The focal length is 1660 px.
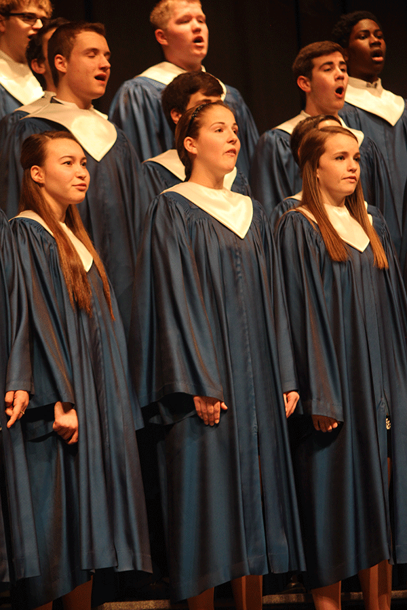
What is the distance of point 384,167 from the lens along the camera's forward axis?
881cm

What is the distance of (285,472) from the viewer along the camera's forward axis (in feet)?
20.5

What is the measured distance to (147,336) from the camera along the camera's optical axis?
633 centimetres

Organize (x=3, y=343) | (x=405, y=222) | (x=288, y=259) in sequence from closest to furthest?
(x=3, y=343) < (x=288, y=259) < (x=405, y=222)

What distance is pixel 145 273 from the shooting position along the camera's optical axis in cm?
645

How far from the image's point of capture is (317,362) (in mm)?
6523

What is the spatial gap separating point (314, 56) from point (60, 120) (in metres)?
2.06

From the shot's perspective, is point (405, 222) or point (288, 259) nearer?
point (288, 259)

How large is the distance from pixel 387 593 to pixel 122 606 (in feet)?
3.47

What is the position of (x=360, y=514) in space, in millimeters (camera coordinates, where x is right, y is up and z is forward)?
(605, -807, 6383)

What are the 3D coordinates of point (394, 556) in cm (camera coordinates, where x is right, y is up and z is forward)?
(74, -98, 644)

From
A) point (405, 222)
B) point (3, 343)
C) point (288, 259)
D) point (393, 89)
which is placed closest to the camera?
point (3, 343)

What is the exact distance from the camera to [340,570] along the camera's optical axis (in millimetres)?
6234

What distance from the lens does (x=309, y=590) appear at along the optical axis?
645 cm

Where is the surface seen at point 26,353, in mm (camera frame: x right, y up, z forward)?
(-609, -166, 5680)

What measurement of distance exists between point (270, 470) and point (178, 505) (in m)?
0.44

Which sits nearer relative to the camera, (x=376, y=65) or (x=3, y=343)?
(x=3, y=343)

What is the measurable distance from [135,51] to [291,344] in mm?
3694

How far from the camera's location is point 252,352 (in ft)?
20.9

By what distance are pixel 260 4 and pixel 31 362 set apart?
201 inches

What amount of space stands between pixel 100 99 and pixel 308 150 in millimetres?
2685

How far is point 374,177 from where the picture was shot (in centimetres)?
873

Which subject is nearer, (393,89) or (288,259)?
(288,259)
